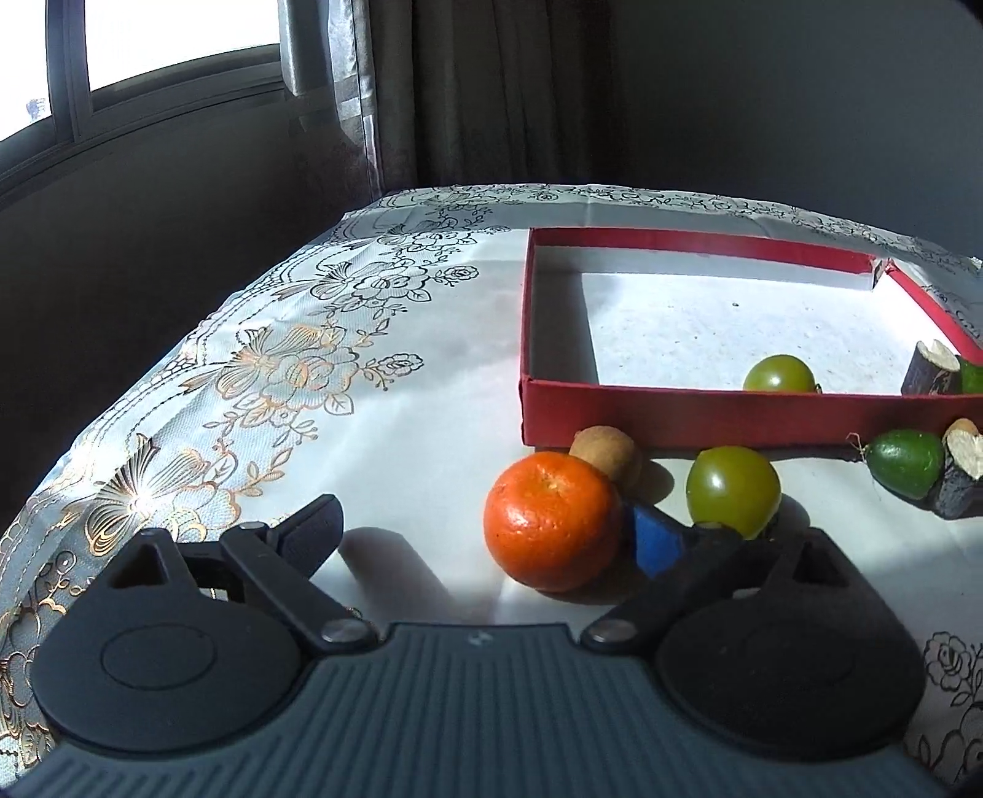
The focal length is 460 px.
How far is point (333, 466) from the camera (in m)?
0.186
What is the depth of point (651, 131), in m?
1.067
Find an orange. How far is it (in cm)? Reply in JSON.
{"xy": [553, 521], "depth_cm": 12.2}
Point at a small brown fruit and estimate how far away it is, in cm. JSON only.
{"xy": [607, 453], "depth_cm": 15.2}
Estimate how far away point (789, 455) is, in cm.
16.7
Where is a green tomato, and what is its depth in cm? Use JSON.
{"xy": [732, 491], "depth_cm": 12.7}
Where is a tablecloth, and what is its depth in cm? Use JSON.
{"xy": [295, 381], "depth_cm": 23.9}
